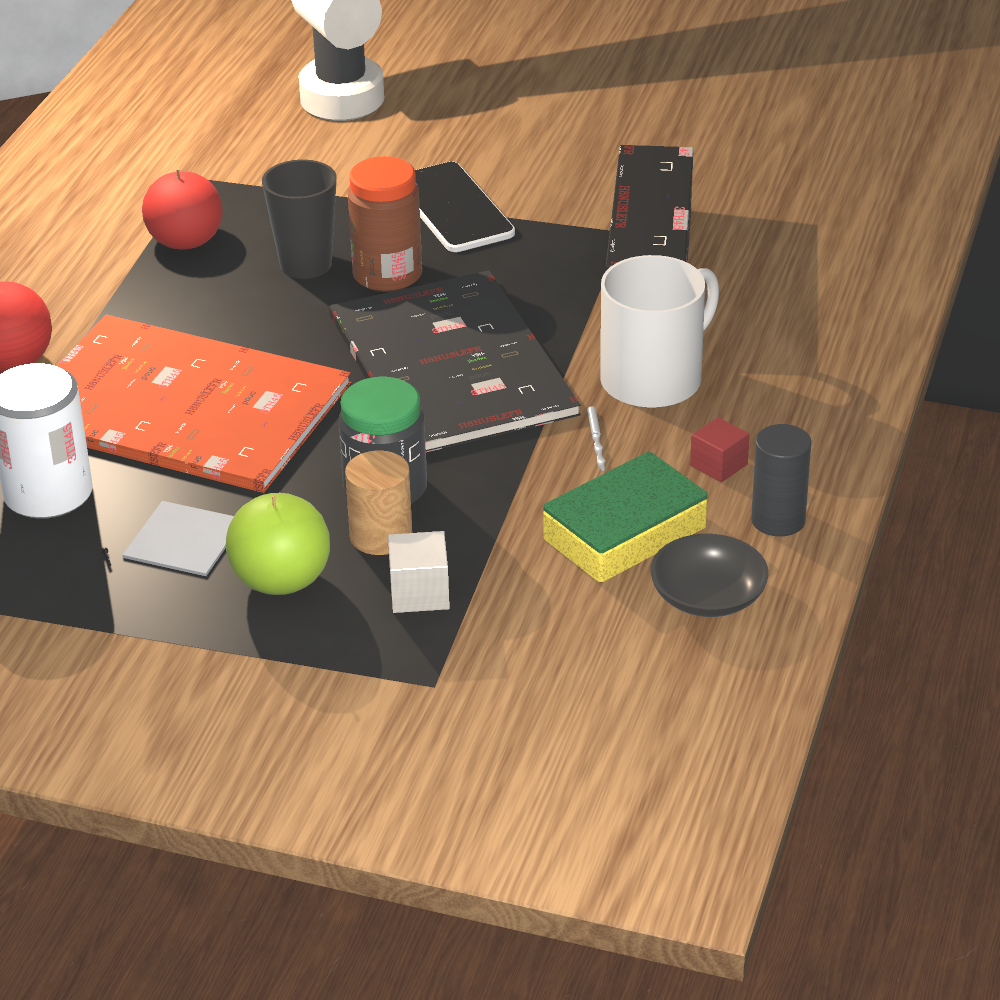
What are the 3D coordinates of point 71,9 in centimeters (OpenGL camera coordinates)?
(-74.9, 85.7, -438.7)

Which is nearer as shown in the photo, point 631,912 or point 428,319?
point 631,912

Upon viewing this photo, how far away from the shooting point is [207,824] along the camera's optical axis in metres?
1.79

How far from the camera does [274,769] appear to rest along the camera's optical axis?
183.4cm

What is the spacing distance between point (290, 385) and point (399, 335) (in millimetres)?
119

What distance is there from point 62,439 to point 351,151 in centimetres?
61.8

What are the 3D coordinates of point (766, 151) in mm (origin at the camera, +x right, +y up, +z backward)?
(267, 349, -2510)

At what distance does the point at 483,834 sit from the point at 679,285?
61.4 cm

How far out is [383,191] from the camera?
88.64 inches

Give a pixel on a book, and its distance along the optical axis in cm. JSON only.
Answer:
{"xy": [197, 401], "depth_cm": 217.4}

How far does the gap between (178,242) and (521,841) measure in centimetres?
82.0

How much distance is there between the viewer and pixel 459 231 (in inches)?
93.98

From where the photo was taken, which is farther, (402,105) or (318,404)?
(402,105)

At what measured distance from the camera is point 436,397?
2172 mm

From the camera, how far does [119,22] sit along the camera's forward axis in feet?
9.02

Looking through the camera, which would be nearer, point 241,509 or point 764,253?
point 241,509

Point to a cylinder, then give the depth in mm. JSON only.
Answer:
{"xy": [781, 480], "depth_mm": 1998}

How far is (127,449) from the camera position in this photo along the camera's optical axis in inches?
83.64

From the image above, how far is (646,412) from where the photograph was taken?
2170 millimetres
